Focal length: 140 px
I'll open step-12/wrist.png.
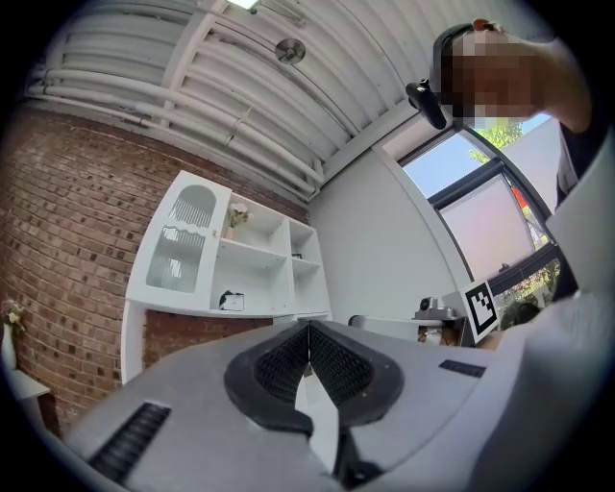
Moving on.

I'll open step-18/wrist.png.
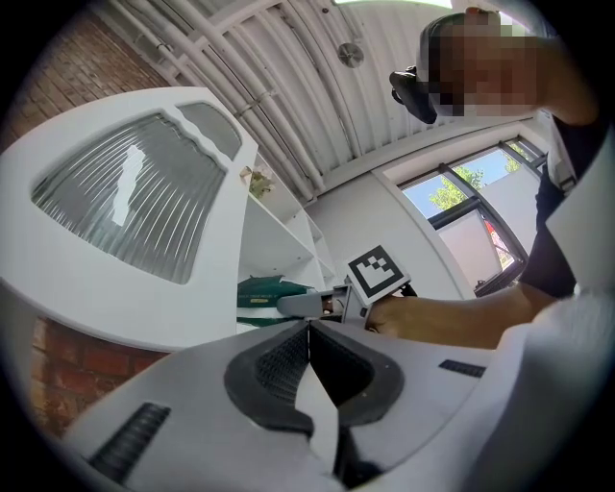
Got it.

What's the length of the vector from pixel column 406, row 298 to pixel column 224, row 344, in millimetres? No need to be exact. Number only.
186
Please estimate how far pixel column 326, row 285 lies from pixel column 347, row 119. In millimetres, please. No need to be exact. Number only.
1725
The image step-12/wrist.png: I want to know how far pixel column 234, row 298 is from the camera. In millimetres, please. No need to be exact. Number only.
568
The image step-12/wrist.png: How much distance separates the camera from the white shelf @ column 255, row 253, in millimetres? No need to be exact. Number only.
784
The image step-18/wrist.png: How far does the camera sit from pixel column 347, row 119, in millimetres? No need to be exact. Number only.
1280
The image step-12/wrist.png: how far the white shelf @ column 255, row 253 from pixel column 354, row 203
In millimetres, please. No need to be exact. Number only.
1124
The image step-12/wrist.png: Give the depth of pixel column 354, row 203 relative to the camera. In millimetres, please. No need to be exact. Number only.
1441
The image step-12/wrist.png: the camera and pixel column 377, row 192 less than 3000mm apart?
yep
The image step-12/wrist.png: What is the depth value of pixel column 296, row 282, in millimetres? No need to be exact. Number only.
1158
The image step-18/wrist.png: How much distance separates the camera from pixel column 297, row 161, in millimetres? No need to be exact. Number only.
1293
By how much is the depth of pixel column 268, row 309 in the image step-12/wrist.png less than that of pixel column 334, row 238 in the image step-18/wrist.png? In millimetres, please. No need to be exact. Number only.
535
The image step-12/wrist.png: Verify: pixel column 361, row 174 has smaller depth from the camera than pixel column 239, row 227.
nope
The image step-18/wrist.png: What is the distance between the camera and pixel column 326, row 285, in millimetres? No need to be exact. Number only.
867
